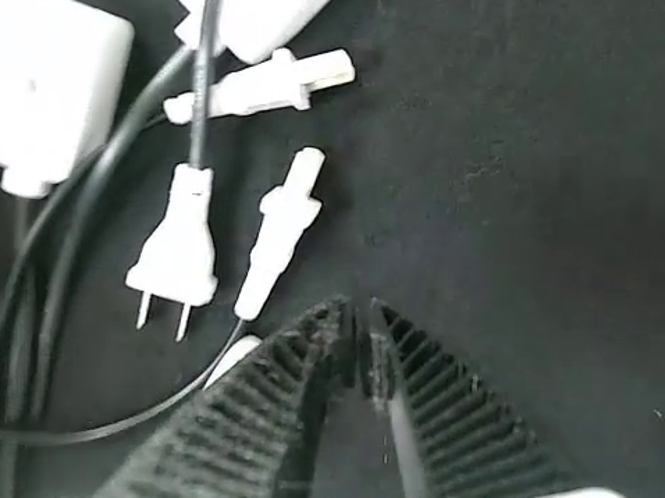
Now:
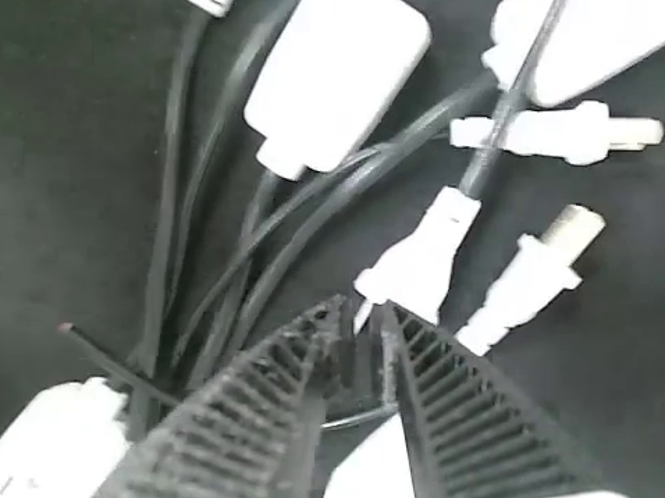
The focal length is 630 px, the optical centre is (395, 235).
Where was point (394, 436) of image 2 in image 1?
hidden
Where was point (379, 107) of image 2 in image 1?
[85, 107]
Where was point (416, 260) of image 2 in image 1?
[176, 241]
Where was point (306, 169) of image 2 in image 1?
[47, 184]
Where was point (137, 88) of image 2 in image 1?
out of view
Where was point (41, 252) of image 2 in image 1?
out of view
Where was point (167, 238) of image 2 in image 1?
out of view
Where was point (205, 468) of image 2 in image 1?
on the gripper
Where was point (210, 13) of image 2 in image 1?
out of view
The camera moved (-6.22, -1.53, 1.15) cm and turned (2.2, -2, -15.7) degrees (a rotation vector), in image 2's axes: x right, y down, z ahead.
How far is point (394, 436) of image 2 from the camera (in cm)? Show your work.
Match in image 1: hidden, so can't triangulate
Estimated depth ≈ 18.0 cm
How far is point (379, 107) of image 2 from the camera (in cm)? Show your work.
Match in image 1: (85, 107)
Lens distortion: small
With the camera's turn undone = (85, 107) rotated by (-2.2, 2, 15.7) degrees = (156, 59)
Parallax in x = 156 - 379 = -223 px
Pixels from centre = 156 - 395 = -239 px
Depth = (focal length * move right - pixels from centre * move ahead) / parallax = (630 * (-6.22) - (-239) * 1.15) / (-223) = (-3918.6 - (-274.85)) / (-223) = -3643.75 / (-223) = 16.3 cm
